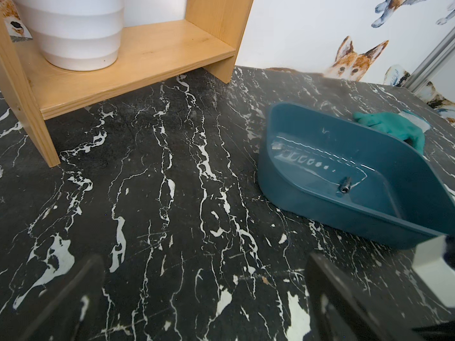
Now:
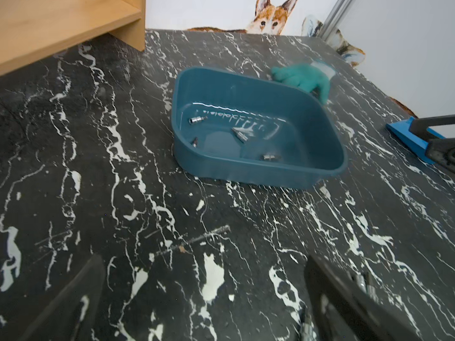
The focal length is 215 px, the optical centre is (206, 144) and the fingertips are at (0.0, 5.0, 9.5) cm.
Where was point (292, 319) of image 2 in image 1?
out of view
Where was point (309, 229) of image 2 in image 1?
[410, 299]
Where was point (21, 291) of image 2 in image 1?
[124, 277]
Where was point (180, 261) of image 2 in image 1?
[263, 293]
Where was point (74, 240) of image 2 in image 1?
[168, 242]
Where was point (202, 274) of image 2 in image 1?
[286, 314]
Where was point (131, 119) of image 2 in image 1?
[217, 141]
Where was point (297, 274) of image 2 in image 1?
out of view
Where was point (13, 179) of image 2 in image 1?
[123, 176]
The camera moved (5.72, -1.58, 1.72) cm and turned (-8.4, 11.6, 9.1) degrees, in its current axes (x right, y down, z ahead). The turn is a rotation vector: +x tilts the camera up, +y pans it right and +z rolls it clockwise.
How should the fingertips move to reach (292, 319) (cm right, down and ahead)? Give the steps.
Match in image 1: out of view, so can't triangulate
Depth by eye ≈ 22.0 cm
Right of the camera ≈ 8.9 cm
Down from the camera ≈ 16.8 cm
Offset = (right, down, depth) - fingertips = (8.9, 16.8, 22.0) - (0.0, 5.0, 9.5) = (8.9, 11.8, 12.5) cm
Between the fingers? no
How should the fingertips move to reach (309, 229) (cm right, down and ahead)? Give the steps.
Match in image 1: (410, 299)
Lens distortion: small
Corrected for the turn = (410, 299) rotated by (8.4, -11.6, -9.1) degrees = (344, 214)
Parallax in x = 344 - 309 = 35 px
Pixels from centre = 344 - 206 = 138 px
Depth = (focal length · move right - pixels from centre · move ahead) / parallax = (215 · 5.72 - 138 · 1.72) / 35 = (1229.8 - 237.36) / 35 = 992.44 / 35 = 28.4 cm
Right of the camera ≈ 13.7 cm
Down from the camera ≈ 10.6 cm
Offset = (right, down, depth) - fingertips = (13.7, 10.6, 28.4) - (0.0, 5.0, 9.5) = (13.7, 5.6, 18.9) cm
Between the fingers? no
